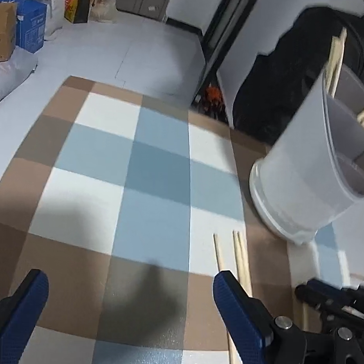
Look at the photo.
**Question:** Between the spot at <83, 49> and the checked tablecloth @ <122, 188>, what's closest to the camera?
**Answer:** checked tablecloth @ <122, 188>

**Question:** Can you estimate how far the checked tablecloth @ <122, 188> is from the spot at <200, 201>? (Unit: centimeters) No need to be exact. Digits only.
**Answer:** 8

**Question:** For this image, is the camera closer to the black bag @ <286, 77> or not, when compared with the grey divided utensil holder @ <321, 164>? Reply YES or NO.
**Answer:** NO

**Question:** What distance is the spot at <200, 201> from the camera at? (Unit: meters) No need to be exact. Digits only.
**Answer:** 0.23

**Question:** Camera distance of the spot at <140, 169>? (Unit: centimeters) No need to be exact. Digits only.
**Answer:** 22

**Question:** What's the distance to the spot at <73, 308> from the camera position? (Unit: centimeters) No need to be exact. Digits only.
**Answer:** 13

